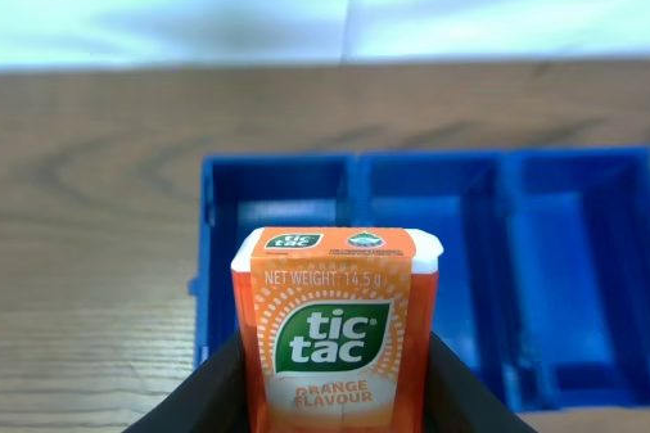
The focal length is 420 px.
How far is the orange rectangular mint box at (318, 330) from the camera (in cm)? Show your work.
True size: about 3.3 cm
Endpoints: (240, 330), (429, 330)
Size in the image = 429 - 240 = 189 px
Depth = focal length * true size / size in the image = 420 * 3.3 / 189 = 7.3 cm
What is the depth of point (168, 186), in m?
0.336
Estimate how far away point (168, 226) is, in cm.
32.7
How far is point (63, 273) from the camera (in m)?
0.311
